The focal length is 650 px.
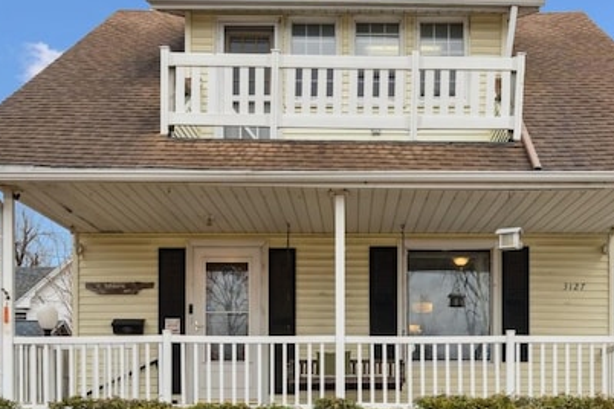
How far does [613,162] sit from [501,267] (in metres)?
2.32

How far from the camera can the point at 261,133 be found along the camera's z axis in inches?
291

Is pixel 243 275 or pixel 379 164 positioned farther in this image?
pixel 243 275

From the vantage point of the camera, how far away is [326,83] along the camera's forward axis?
23.5ft

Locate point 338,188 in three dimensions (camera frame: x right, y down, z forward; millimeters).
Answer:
(303, -151, 6269)

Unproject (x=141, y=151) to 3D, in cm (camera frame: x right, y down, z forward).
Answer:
(-166, -53, 673)

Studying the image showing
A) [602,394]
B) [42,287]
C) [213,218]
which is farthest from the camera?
[42,287]

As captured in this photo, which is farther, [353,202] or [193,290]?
[193,290]

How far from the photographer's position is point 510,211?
7.15 meters

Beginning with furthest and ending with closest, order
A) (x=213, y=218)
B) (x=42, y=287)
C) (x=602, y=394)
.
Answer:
1. (x=42, y=287)
2. (x=213, y=218)
3. (x=602, y=394)

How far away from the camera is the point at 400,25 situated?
8.42m

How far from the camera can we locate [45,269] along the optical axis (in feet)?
84.5

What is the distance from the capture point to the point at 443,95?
23.4 feet

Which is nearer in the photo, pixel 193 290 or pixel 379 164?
pixel 379 164

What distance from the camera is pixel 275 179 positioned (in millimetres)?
6165

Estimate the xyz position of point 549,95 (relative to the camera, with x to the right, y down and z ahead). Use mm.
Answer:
(2968, -1338, 7942)

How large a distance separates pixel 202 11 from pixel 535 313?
5.67m

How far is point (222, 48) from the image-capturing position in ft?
27.9

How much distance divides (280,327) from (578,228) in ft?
13.0

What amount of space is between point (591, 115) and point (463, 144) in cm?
168

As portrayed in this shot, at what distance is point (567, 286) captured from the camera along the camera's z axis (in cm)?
824

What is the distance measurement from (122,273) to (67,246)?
66.7ft

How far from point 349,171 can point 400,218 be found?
1714 millimetres
